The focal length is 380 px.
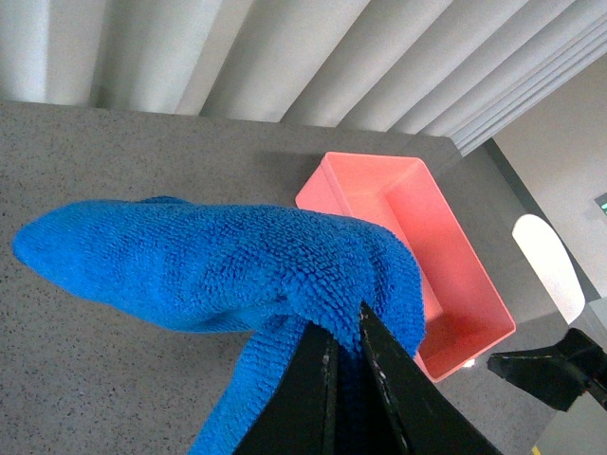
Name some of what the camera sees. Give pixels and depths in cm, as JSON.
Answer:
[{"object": "towel", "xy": [219, 265], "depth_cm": 10.7}]

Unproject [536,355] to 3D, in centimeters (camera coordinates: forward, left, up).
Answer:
(33.0, -20.5, -10.8)

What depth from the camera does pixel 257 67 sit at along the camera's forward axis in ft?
1.86

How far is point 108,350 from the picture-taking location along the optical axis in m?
0.36

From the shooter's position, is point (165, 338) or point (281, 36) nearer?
point (165, 338)

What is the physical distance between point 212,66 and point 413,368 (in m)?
0.52

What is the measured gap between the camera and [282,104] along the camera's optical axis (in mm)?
650

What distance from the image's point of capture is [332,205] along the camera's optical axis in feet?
1.78

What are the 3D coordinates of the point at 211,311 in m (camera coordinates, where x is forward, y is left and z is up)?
(0.112, 0.027, -0.023)

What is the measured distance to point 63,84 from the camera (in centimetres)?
44.4

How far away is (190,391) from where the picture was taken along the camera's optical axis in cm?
38.0

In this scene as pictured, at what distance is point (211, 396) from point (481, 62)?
2.597 feet

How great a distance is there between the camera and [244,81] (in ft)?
1.93

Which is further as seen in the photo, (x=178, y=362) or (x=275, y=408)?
(x=178, y=362)

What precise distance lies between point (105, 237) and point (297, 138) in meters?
0.59

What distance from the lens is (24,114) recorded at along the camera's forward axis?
0.43 meters

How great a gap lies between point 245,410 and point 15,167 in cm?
43.9

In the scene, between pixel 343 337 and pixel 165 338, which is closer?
pixel 343 337
